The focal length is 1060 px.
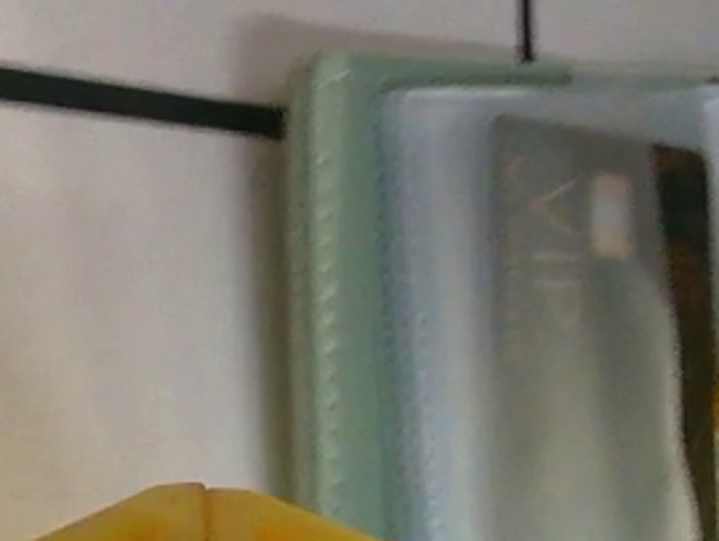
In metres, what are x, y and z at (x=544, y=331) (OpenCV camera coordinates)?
(0.022, 0.007, 0.138)

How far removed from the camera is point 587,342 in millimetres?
144

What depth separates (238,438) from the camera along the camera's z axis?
0.119m

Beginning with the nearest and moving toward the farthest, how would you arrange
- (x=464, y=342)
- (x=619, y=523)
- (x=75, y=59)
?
(x=75, y=59), (x=464, y=342), (x=619, y=523)

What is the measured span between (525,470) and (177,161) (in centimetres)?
5.7

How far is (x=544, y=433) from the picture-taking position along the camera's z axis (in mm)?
137

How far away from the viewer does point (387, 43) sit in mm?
137

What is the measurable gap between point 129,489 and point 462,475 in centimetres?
3.9

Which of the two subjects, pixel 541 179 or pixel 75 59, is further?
pixel 541 179

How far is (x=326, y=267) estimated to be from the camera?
0.113 meters

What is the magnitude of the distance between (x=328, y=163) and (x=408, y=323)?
2.1cm

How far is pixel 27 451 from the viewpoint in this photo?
0.100 m

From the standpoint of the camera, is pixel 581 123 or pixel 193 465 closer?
pixel 193 465

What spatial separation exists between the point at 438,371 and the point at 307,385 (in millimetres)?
18

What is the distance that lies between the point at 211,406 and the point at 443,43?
0.200 ft

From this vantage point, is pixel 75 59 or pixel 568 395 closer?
pixel 75 59

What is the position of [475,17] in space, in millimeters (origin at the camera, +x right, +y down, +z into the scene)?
(16, -36, 151)

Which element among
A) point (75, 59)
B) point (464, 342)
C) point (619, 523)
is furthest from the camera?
point (619, 523)

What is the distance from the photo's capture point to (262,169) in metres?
0.121

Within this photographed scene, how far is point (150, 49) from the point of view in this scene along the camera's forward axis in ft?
0.361

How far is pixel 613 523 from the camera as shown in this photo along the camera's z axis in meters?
0.148

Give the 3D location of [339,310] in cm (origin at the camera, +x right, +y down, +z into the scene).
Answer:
(-0.2, 0.4, 11.4)
